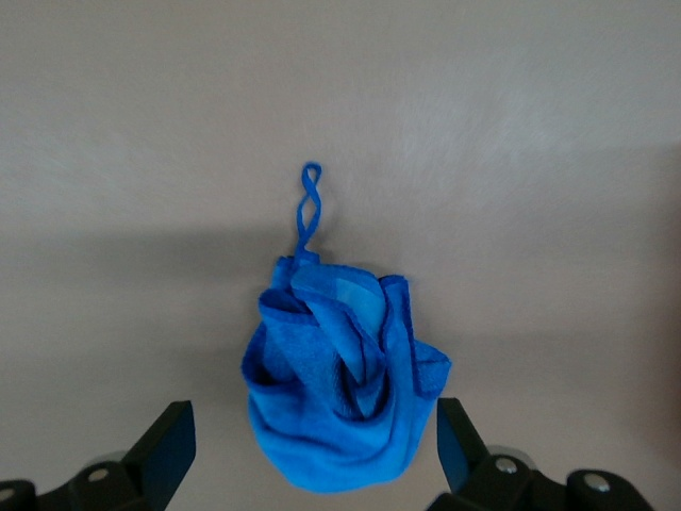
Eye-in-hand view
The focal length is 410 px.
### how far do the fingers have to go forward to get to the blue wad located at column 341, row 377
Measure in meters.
Something like 0.05 meters.

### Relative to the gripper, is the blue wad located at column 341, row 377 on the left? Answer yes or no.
no

